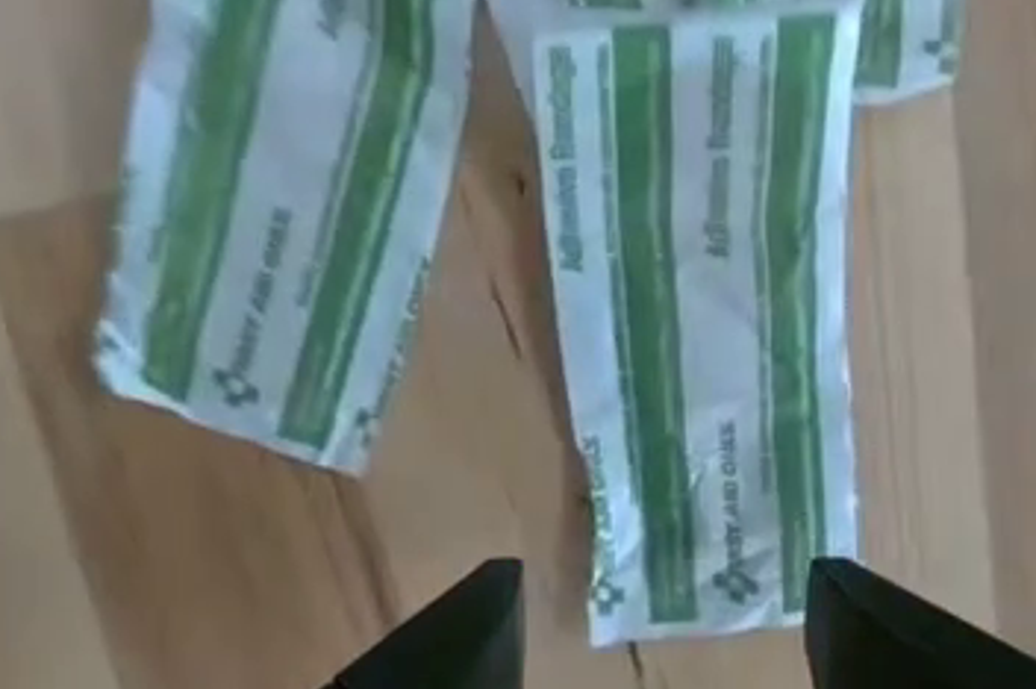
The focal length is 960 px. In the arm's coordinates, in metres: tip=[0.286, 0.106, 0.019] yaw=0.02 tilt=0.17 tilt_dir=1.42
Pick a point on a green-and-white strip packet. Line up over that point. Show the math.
Green-and-white strip packet: pixel (693, 116)
Where the gripper would land: (650, 523)
Gap right in the image ≈ 0.005 m
Gap up in the image ≈ 0.056 m
Image right, in the arm's axes = (cos(yaw), sin(yaw)) = (cos(0.02), sin(0.02)) = (1.000, 0.020)
Image up, in the arm's axes = (-sin(yaw), cos(yaw)) = (-0.020, 1.000)
Move = gap right × image right + gap up × image up = 0.005 × (1.000, 0.020) + 0.056 × (-0.020, 1.000) = (0.004, 0.056) m
Goal = tip + move = (0.286, 0.106) + (0.004, 0.056) = (0.290, 0.162) m
Distance to move = √(0.004² + 0.056²) = 0.056 m
Already lined up (within 0.02 m)? 0.056 ≥ 0.02, so no
